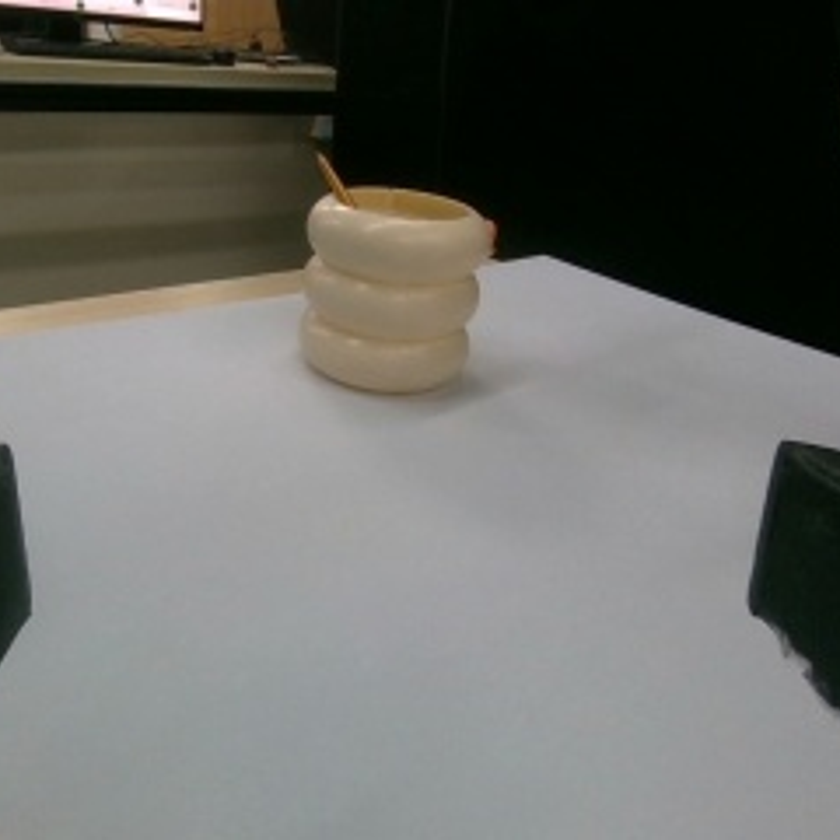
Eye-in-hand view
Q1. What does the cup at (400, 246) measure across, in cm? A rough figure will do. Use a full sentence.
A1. The span of the cup at (400, 246) from edge to edge is 10 cm.

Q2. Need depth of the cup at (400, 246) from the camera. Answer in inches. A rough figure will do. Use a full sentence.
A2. The distance between the lens and the cup at (400, 246) is 15 in.

